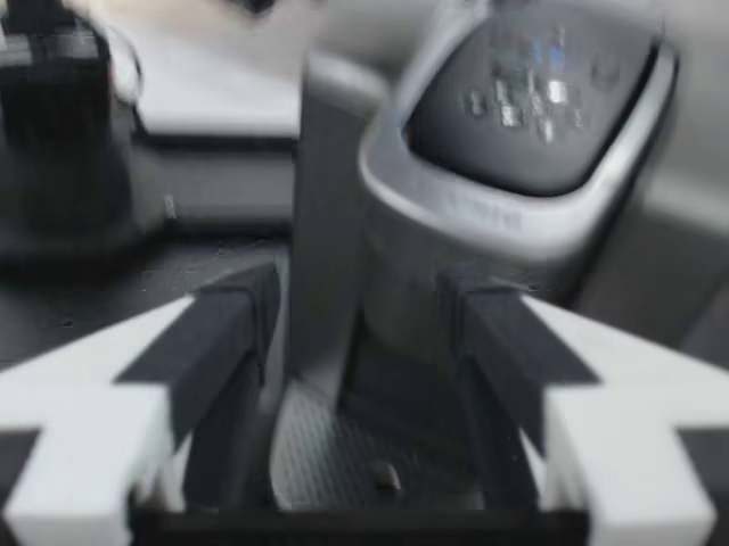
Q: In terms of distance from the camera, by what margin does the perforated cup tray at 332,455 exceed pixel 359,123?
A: 122 millimetres.
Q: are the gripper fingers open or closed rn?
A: The gripper fingers are open, with a wide gap between them.
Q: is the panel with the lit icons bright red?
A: No, that panel is dark grey.
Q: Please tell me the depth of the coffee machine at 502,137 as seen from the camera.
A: 285 millimetres.
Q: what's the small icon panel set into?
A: It is set into the top of the silver-rimmed head of the grey machine.
